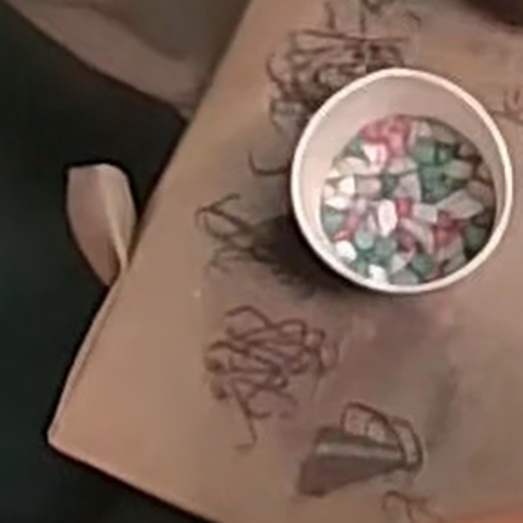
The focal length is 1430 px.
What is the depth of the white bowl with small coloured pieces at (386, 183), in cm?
65.4
